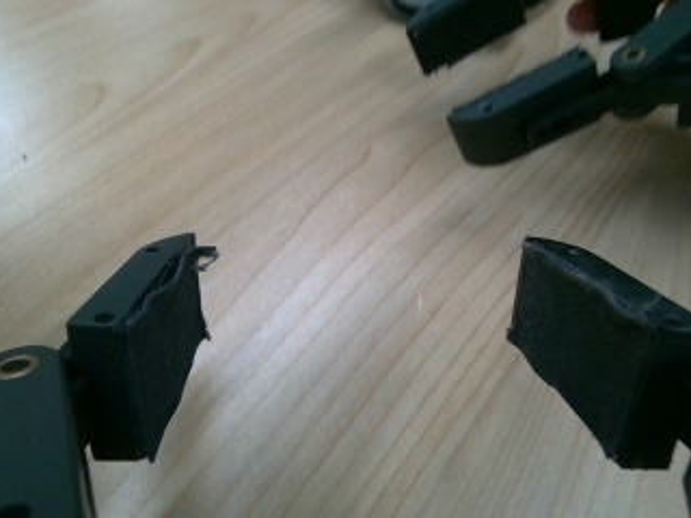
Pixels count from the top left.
Question: From the camera, how far is point <9, 227>?
Answer: approximately 0.129 metres

Question: From the camera, how far is point <538, 214>?
Answer: approximately 0.176 metres

Question: From the camera, how far is point <186, 152>?
Answer: approximately 0.160 metres

Question: From the camera, how far is point <651, 85>?
Answer: approximately 0.128 metres

Question: From the camera, how far is point <625, 484>?
Answer: approximately 0.124 metres

Question: From the camera, how far is point <391, 296>?
Answer: approximately 0.142 metres

Question: Camera distance of point <173, 160>?
Answer: approximately 0.157 metres

Question: Calculate the distance from point <538, 214> to point <651, 85>.
Answer: approximately 0.057 metres

